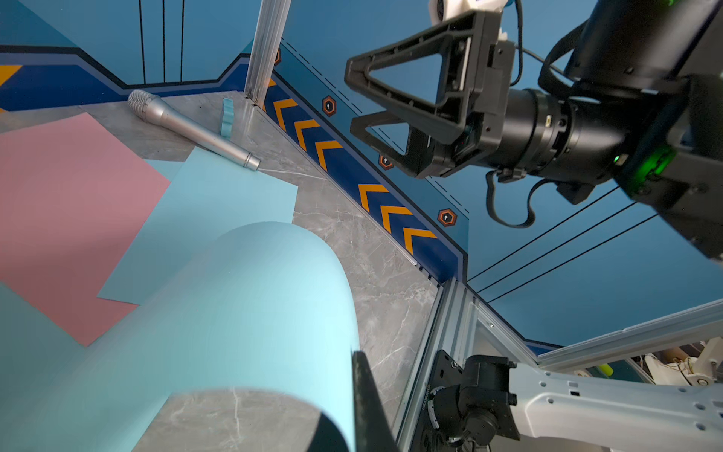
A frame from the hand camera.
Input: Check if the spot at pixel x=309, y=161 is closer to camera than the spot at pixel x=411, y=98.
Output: No.
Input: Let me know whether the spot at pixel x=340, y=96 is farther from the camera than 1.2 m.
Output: No.
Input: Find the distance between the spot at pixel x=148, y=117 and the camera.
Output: 0.455 m.
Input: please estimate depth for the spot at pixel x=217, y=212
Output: 0.438 m.
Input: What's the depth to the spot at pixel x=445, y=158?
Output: 0.210 m.
